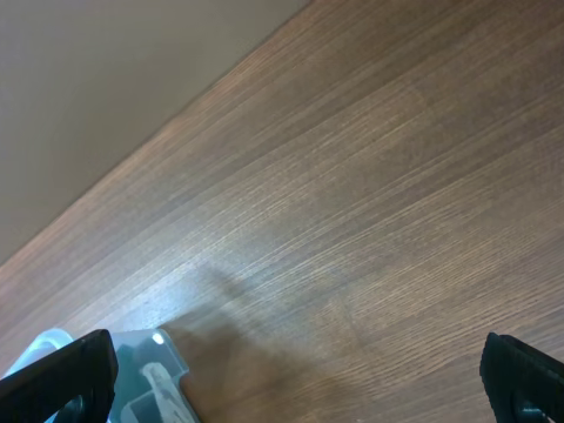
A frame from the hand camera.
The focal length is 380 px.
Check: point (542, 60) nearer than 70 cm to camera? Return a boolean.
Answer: True
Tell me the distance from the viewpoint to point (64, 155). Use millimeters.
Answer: 462
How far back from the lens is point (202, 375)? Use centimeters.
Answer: 43.5
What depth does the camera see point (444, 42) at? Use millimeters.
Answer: 356
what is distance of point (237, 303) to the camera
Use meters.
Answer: 0.425
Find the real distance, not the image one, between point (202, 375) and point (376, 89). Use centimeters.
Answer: 36.3
